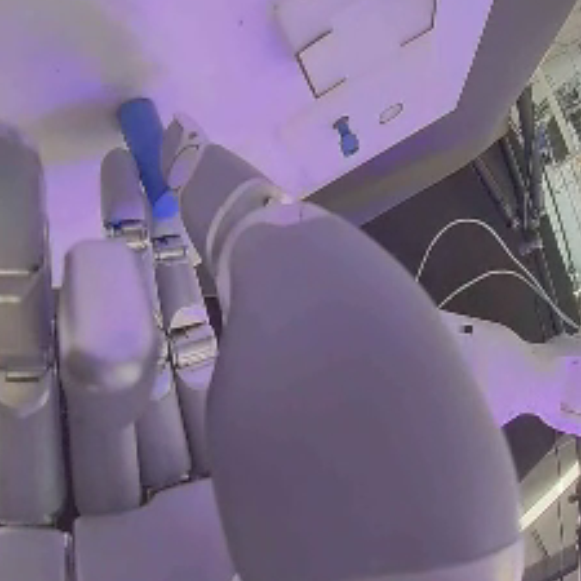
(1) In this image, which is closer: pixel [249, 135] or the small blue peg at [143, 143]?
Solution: the small blue peg at [143, 143]
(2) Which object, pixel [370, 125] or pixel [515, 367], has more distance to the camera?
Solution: pixel [515, 367]
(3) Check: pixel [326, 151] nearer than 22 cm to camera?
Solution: no
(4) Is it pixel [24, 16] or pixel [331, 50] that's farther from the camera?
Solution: pixel [331, 50]
